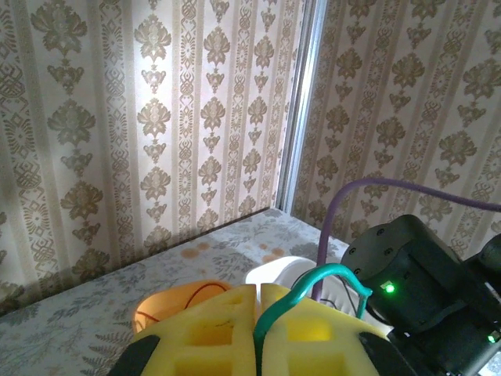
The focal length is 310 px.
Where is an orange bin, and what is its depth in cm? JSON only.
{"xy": [166, 303], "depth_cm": 48.0}
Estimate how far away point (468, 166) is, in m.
0.61
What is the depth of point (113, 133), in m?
0.53
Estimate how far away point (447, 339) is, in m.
0.21
